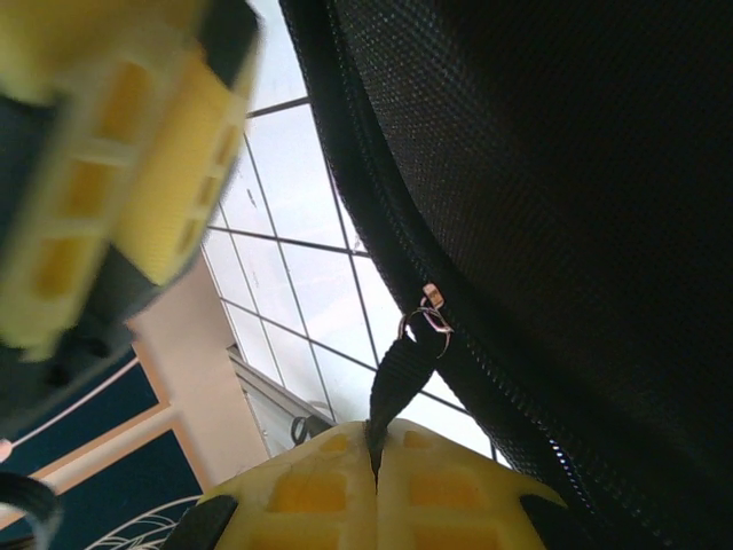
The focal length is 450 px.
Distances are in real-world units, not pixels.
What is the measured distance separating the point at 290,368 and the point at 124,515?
0.344 meters

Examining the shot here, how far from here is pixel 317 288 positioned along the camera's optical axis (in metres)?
0.368

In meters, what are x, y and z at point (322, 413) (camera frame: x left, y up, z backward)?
(0.046, -0.140, -0.477)

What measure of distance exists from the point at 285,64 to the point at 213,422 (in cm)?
54.7

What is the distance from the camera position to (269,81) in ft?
0.976

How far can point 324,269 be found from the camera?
0.347 m

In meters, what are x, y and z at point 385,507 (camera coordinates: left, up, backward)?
(-0.003, -0.030, -0.060)

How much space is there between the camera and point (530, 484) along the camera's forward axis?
65mm

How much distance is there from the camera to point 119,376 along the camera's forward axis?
568mm

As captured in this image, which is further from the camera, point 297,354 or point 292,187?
point 297,354

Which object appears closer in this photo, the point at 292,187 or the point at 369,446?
the point at 369,446

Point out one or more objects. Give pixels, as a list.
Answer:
- small metal slider (431, 307)

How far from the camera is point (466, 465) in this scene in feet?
0.231

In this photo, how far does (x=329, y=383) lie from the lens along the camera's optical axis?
0.430 m

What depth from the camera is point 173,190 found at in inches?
3.80

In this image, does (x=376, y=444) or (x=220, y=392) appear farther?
(x=220, y=392)

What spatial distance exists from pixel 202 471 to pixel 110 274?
2.168 ft

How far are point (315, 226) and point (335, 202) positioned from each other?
0.125 feet
